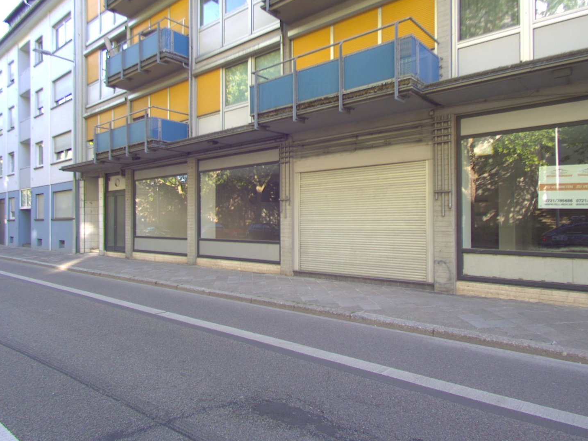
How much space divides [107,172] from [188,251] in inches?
245

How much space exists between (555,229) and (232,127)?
48.7 ft

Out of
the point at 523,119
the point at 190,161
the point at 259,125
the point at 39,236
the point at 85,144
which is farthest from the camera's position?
the point at 39,236

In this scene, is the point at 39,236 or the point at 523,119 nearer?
the point at 523,119

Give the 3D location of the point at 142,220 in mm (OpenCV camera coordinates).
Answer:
(-5987, -13, 15826)

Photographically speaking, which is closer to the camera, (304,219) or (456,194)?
(456,194)

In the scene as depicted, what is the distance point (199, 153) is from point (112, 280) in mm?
4489

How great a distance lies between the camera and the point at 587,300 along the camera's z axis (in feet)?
22.2

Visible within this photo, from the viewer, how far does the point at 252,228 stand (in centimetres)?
2066

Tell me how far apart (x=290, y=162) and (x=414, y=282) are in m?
4.17

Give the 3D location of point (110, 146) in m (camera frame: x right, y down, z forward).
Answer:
(-6.24, -2.44, 13.52)

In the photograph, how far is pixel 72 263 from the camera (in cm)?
1499

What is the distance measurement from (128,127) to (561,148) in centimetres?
1280

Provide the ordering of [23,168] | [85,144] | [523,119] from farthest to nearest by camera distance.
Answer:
[23,168] > [85,144] > [523,119]

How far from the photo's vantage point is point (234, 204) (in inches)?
774

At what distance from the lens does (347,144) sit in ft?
31.1

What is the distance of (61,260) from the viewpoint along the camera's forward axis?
16259mm

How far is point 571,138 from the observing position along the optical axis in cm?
819

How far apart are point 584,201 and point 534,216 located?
794 cm

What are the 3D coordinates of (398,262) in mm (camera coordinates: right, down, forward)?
(2189, 852, 8739)

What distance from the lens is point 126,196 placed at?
15601 mm

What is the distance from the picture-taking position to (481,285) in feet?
25.4

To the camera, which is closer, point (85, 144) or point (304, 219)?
point (304, 219)
